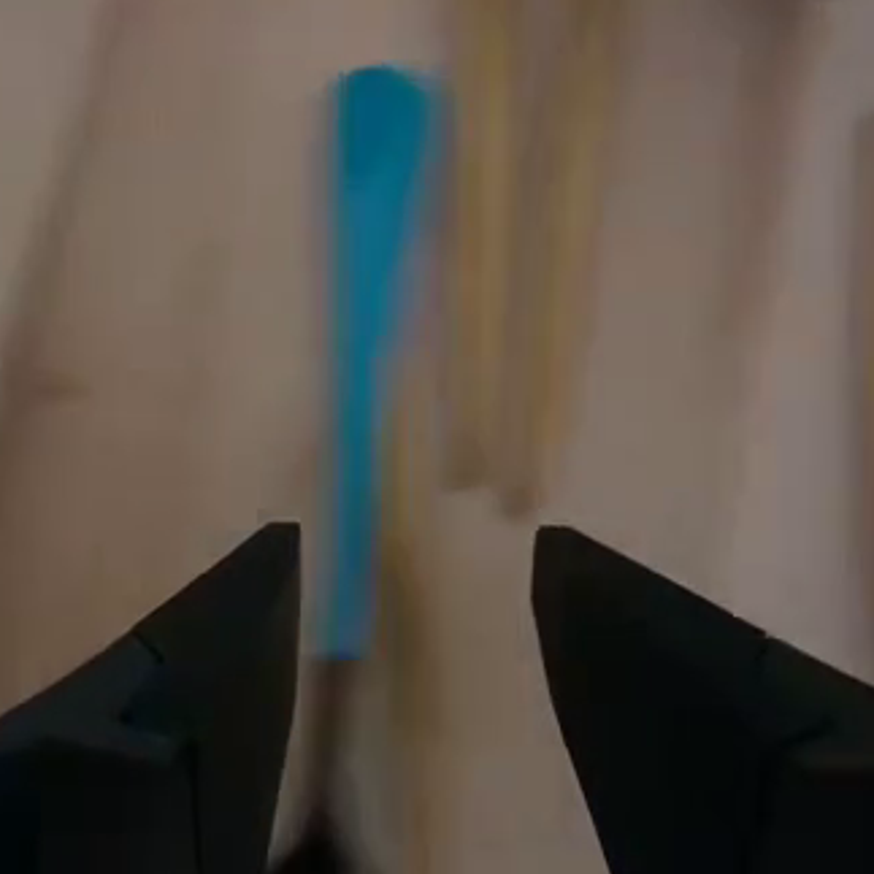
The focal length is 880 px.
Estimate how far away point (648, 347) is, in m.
0.171
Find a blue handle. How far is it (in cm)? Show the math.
Location: (377, 171)
Opposite edges: (362, 654), (387, 67)
Size in pixels = √((387 − 362)² + (654 − 67)²) = 588 px
Physical size ≈ 11.1 cm
Depth = focal length × physical size / size in pixels = 880 × 11.1 / 588 = 16.6 cm
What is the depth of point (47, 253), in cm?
16.0
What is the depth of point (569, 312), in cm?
17.0
